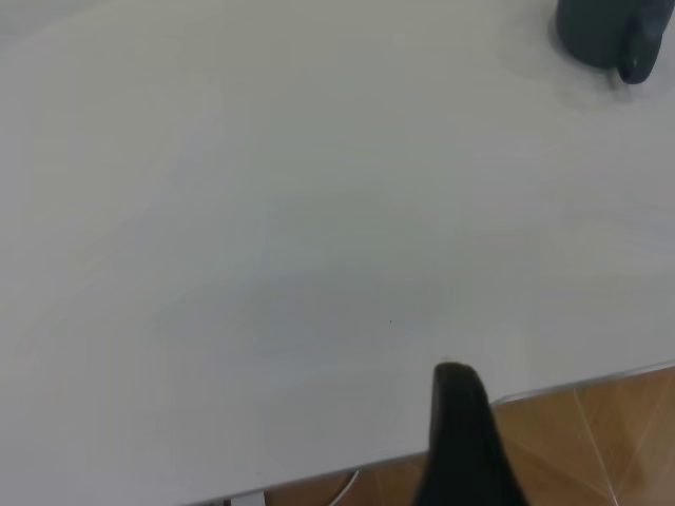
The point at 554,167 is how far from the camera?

502 mm

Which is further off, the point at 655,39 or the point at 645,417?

the point at 645,417

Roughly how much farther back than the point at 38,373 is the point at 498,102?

75 mm

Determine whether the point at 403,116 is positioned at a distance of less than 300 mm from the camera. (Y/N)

N

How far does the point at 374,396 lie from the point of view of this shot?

435 mm

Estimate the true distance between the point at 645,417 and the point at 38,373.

1146 mm

